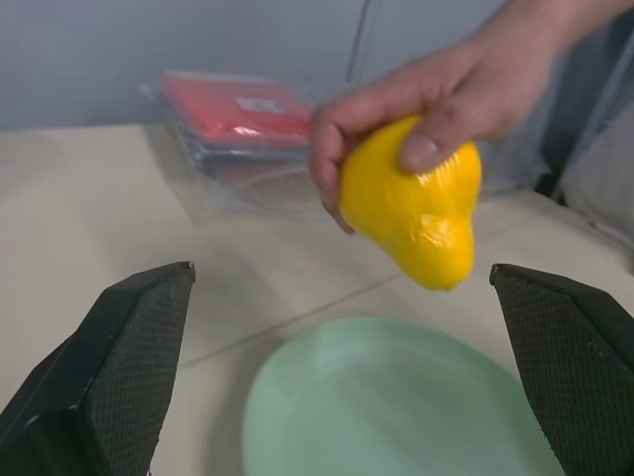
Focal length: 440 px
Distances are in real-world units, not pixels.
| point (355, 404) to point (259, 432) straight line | 3 inches |
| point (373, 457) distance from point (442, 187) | 6 inches |
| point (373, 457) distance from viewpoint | 10 inches |
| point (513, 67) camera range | 9 inches |
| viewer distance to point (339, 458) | 10 inches |
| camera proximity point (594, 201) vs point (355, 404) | point (355, 404) |
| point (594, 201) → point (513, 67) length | 22 inches |
